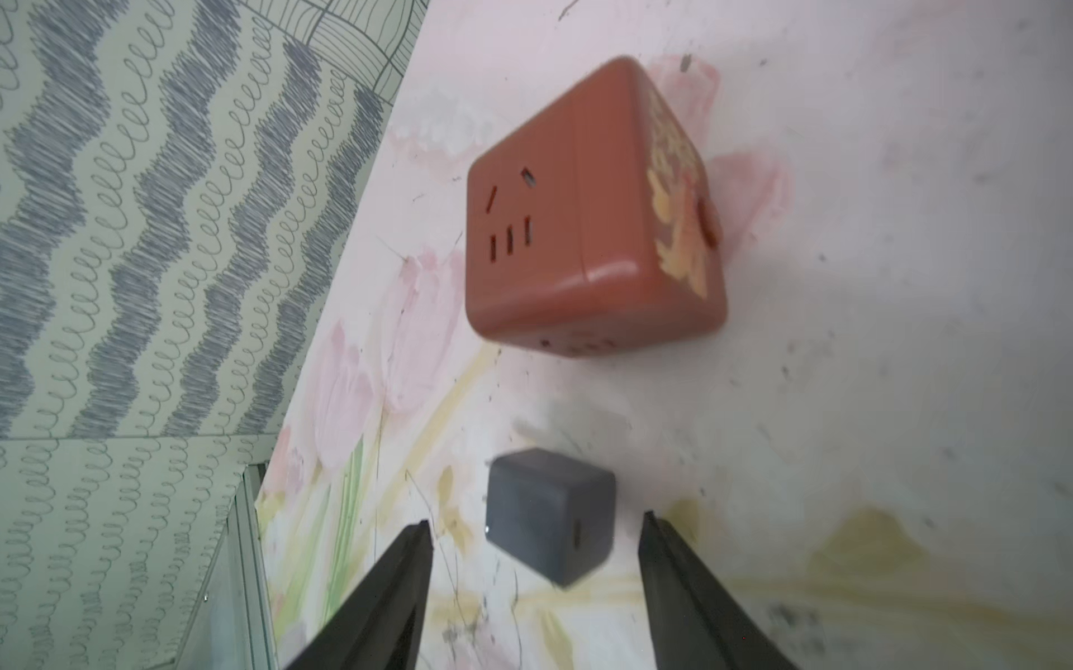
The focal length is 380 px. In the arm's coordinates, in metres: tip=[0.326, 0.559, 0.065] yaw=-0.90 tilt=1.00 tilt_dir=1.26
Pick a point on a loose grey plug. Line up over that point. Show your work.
Loose grey plug: pixel (550, 516)
Where the gripper would land: (575, 532)
Offset right in the image ≈ -0.007 m
Offset up in the image ≈ 0.004 m
Image right, in the arm's axes = (cos(yaw), sin(yaw)) = (cos(-0.90), sin(-0.90)) = (0.622, -0.783)
Image up, in the arm's axes = (-sin(yaw), cos(yaw)) = (0.783, 0.622)
Move = offset right × image right + offset up × image up = -0.007 × (0.622, -0.783) + 0.004 × (0.783, 0.622) = (-0.001, 0.008) m
Goal = tip + move = (0.326, 0.559) + (-0.001, 0.008) = (0.325, 0.567) m
Distance to move = √((-0.001)² + 0.008²) = 0.008 m
Lined up before moving (within 0.02 m)? 0.008 < 0.02, so yes
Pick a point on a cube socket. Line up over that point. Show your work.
Cube socket: pixel (592, 207)
Where the gripper would land: (575, 532)
Offset right in the image ≈ 0.032 m
Offset up in the image ≈ 0.068 m
Image right, in the arm's axes = (cos(yaw), sin(yaw)) = (cos(-0.90), sin(-0.90)) = (0.622, -0.783)
Image up, in the arm's axes = (-sin(yaw), cos(yaw)) = (0.783, 0.622)
Move = offset right × image right + offset up × image up = 0.032 × (0.622, -0.783) + 0.068 × (0.783, 0.622) = (0.073, 0.017) m
Goal = tip + move = (0.326, 0.559) + (0.073, 0.017) = (0.399, 0.576) m
Distance to move = √(0.073² + 0.017²) = 0.075 m
Lined up before moving (within 0.02 m)? 0.075 ≥ 0.02, so no
